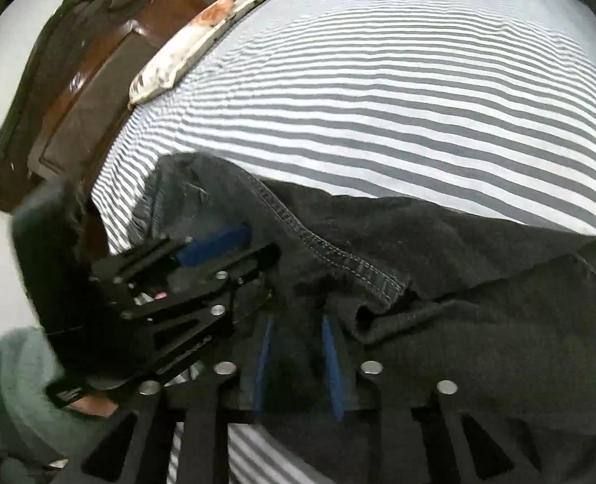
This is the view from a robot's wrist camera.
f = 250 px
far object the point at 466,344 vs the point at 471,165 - the point at 471,165
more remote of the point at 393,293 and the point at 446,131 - the point at 446,131
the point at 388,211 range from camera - 14 cm
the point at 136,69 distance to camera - 72 cm
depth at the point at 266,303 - 17 cm
